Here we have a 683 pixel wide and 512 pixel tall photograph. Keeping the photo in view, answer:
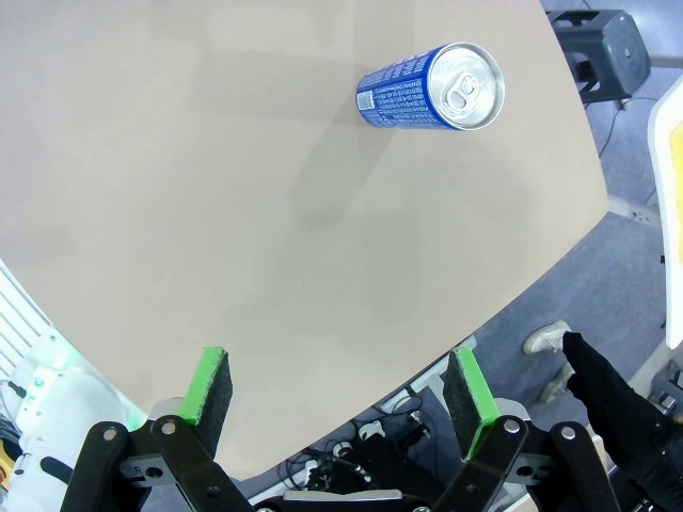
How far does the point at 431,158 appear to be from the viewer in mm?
343

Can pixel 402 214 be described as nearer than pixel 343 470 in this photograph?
Yes

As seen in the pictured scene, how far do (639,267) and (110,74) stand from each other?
250.6 cm

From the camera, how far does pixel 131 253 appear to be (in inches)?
11.75

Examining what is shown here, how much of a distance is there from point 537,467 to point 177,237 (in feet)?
0.996

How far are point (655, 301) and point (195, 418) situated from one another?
288.2cm

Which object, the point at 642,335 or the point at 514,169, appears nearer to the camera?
the point at 514,169

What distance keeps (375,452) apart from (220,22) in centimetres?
160.3

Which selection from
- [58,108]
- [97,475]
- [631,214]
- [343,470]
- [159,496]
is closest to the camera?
[97,475]

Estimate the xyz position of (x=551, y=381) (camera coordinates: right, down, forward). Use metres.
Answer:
(1.156, 0.656, 1.875)

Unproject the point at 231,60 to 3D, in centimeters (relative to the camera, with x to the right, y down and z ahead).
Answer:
(-9.0, -16.3, 27.0)

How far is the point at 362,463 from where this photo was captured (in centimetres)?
142.3

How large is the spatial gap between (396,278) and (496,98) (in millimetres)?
209

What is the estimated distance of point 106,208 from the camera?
0.920 ft

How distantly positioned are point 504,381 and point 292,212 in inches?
69.72

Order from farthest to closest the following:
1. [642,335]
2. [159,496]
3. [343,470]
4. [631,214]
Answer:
[642,335]
[159,496]
[343,470]
[631,214]

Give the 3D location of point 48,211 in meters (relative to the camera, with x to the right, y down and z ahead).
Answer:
(-0.258, -0.045, 0.264)

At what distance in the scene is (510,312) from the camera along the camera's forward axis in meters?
1.608

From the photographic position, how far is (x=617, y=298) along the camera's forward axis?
183.0 cm

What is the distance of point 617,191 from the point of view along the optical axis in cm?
157.6

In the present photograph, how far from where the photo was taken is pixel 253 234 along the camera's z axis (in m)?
0.323

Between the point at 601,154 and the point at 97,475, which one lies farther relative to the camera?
the point at 601,154

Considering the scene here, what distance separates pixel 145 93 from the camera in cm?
26.0
